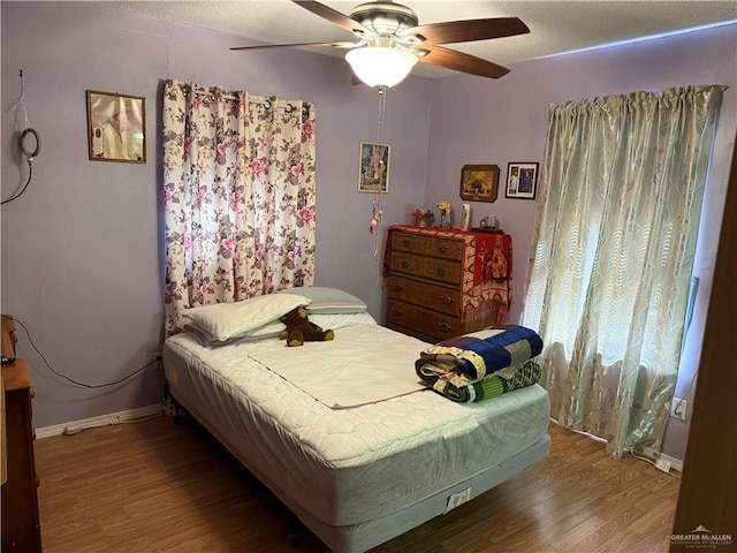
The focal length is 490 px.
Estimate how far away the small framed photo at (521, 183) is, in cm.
367.0
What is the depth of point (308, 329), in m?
3.129
